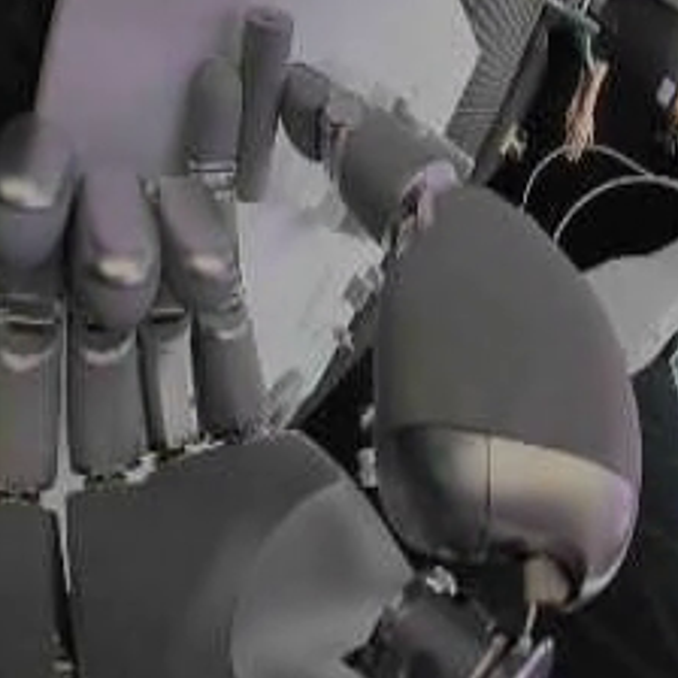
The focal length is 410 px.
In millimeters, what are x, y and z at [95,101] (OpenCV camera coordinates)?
(-58, -43, 77)

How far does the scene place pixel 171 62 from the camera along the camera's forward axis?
8.9cm

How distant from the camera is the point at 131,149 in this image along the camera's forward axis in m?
0.096

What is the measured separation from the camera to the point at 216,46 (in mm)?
98

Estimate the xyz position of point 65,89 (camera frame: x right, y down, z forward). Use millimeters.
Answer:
(-61, -42, 68)

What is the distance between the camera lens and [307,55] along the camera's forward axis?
13.5 centimetres

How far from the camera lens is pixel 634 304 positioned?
43.1cm

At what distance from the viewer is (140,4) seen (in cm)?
7.1

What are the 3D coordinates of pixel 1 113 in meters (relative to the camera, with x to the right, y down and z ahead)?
(-0.073, -0.035, 0.062)

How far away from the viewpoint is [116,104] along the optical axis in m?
0.083

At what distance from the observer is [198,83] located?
10.0cm

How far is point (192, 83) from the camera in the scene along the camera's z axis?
99 millimetres
